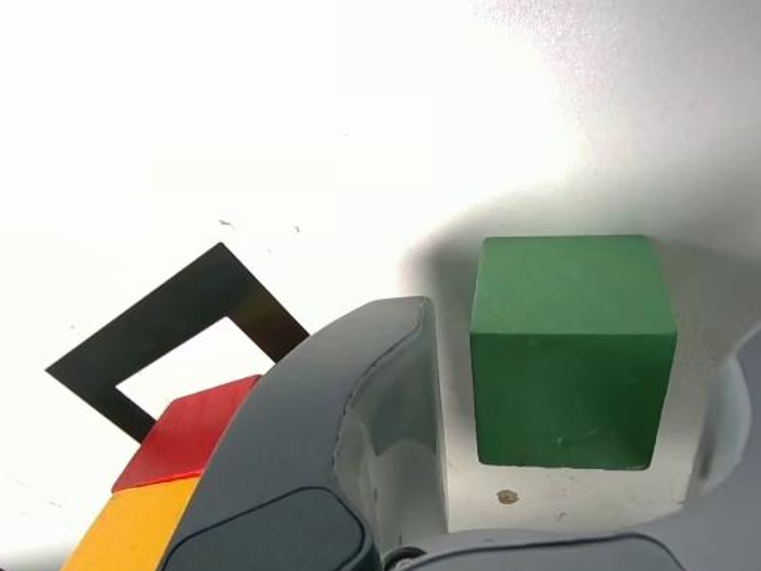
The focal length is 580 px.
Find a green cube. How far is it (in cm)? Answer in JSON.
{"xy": [574, 332], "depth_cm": 11.2}
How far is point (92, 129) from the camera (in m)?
0.142
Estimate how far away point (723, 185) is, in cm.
12.9
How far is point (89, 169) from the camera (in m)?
0.149
